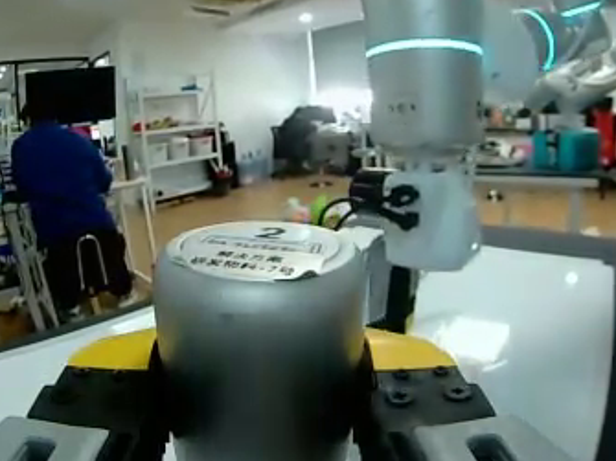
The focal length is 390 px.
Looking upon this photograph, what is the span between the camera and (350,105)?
220.56 inches

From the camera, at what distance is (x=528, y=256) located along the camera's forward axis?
2.094ft

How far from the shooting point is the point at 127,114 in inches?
177.33

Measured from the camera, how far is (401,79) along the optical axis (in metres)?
0.262

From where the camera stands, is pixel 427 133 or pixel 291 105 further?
pixel 291 105

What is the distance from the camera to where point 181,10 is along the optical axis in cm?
426.4

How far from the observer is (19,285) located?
6.652ft

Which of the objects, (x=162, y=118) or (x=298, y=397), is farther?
(x=162, y=118)

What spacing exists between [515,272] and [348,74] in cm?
544.0

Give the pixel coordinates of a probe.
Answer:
(260, 300)

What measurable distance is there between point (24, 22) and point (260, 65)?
354.8 cm

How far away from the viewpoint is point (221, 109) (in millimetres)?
5309

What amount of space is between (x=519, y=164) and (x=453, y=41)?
1590 millimetres

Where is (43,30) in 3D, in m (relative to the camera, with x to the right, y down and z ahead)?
(-3.574, -2.598, 3.837)

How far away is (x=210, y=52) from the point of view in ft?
16.478

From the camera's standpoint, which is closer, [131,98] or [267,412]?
[267,412]

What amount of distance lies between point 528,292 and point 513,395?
9.32 inches

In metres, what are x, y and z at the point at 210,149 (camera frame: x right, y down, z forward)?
(-1.340, -1.101, 5.159)
